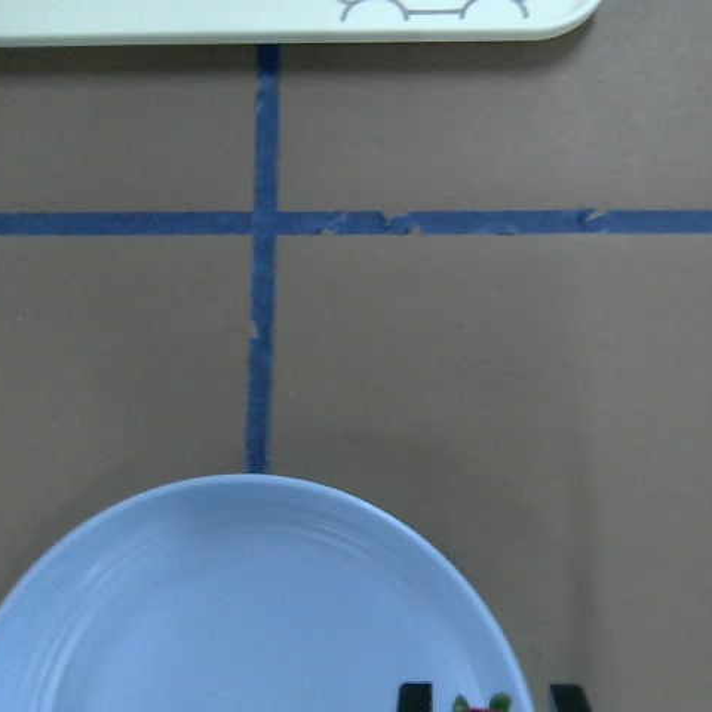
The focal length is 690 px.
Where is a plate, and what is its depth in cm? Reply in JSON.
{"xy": [239, 608], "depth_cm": 25.6}
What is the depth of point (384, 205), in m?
0.278
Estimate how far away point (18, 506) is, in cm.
26.7
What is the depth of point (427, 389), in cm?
26.7
